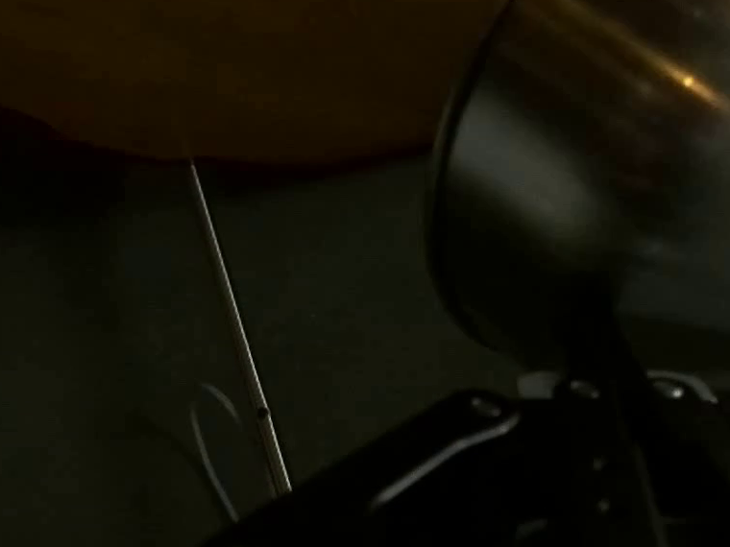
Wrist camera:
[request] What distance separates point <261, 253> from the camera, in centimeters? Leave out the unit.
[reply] 97.2
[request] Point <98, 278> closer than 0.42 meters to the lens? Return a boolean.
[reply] false
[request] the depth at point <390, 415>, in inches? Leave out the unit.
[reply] 35.0
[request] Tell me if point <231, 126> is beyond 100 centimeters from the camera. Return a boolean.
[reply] false
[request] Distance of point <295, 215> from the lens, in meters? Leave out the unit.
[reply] 0.991
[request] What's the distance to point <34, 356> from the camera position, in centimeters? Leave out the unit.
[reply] 91.1
